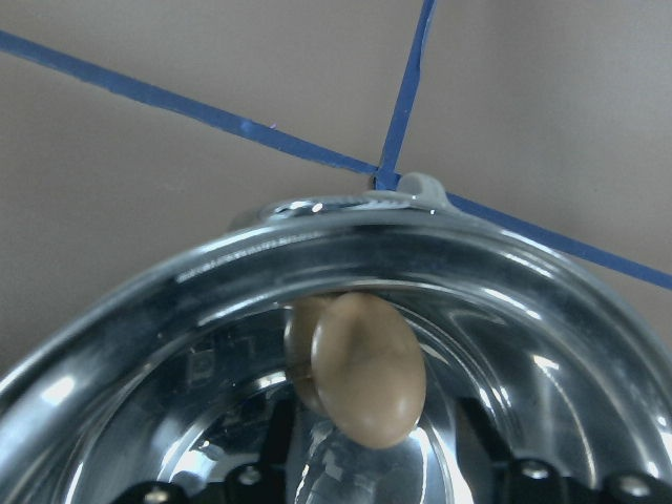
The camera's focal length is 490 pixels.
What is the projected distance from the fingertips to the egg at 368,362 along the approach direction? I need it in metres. 0.010 metres
